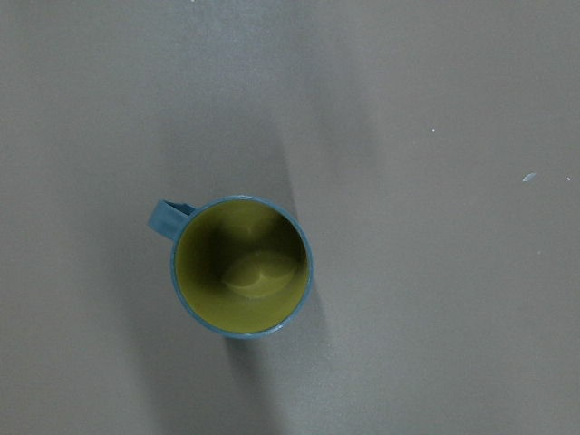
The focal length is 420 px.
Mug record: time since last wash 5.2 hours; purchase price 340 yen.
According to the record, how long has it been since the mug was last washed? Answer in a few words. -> 5.2 hours
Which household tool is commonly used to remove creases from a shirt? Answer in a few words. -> A clothes iron
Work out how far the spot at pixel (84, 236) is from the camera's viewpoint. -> 339 millimetres.
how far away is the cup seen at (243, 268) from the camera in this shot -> 338 millimetres.
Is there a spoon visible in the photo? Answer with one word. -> No
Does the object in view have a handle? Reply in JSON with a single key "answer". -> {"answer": "yes"}
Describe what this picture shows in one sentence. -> A blue mug with a yellow-green inside stands on a plain grey surface, seen from above.
